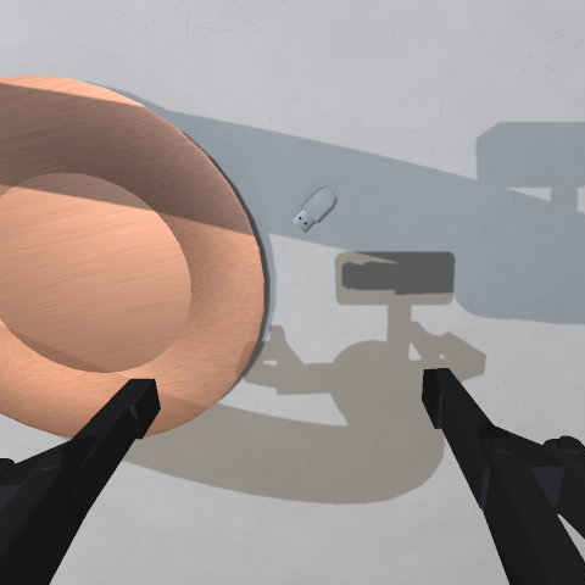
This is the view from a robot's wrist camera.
Hey, is the USB stick at column 315, row 207 within 7.5 cm of your fingertips right now? nope
how far left or right do the fingers have to go to be in line with the plate at column 67, row 252
I need it in centimeters. left by 17.1 cm
Can you tell how far the plate at column 67, row 252 is from the camera, in centimeters? about 27.7 cm
Is the point at column 127, row 285 on the gripper's right or left side? left
